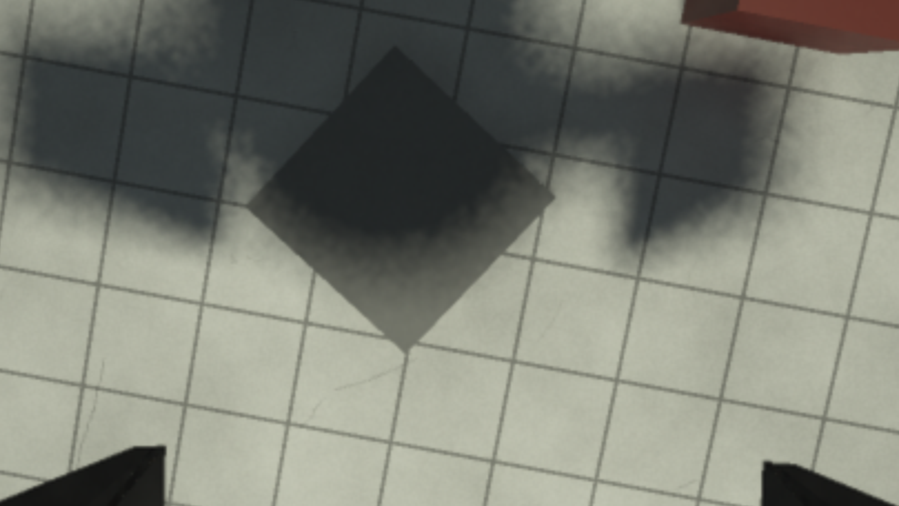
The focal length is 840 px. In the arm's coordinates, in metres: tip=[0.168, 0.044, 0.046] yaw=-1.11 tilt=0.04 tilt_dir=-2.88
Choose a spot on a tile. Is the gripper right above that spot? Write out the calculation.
Tile: at (400, 200)
Where the gripper would land: (452, 311)
Gap right in the image ≈ -0.014 m
Gap up in the image ≈ 0.029 m
Image right, in the arm's axes = (cos(yaw), sin(yaw)) = (cos(-1.11), sin(-1.11)) = (0.445, -0.896)
Image up, in the arm's axes = (-sin(yaw), cos(yaw)) = (0.896, 0.445)
Move = gap right × image right + gap up × image up = -0.014 × (0.445, -0.896) + 0.029 × (0.896, 0.445) = (0.020, 0.025) m
New position = tip + move = (0.168, 0.044) + (0.020, 0.025) = (0.188, 0.069) m
Length of the move = √(0.020² + 0.025²) = 0.032 m
Lined up (within 0.02 m)? 0.032 ≥ 0.02, so no
